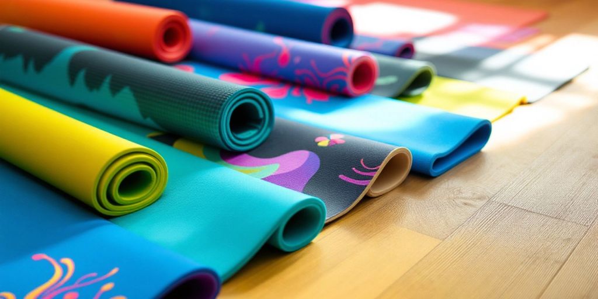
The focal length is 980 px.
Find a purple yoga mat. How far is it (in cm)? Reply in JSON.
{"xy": [285, 59], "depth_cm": 197.1}
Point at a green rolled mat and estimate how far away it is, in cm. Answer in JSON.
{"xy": [402, 76], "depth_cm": 194.9}
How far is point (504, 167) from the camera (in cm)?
165.2
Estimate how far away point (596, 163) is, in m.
1.658
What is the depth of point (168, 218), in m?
1.432
